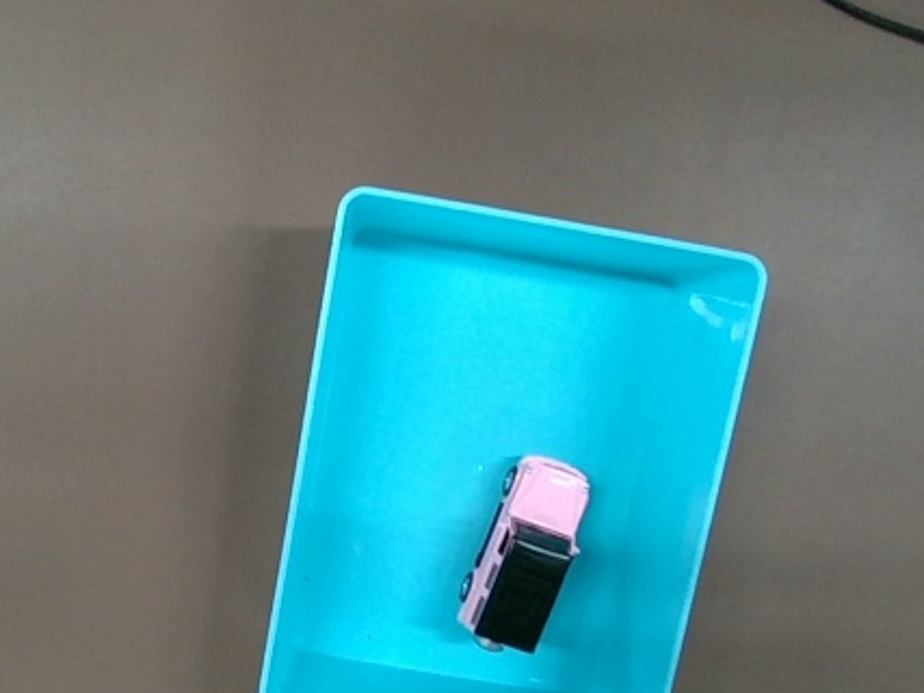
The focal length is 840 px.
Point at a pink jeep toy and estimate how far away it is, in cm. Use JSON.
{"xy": [529, 551], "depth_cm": 52.9}
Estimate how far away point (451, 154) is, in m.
0.552
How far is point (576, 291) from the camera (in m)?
0.564
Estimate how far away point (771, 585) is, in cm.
58.9
